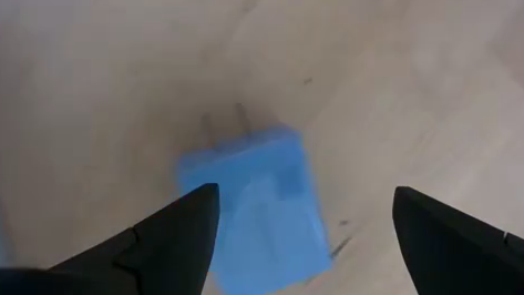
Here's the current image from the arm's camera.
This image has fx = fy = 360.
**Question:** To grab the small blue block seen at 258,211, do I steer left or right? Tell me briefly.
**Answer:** Easy: left.

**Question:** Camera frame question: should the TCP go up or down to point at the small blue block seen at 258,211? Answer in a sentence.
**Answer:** It has to go down to point at the small blue block seen at 258,211.

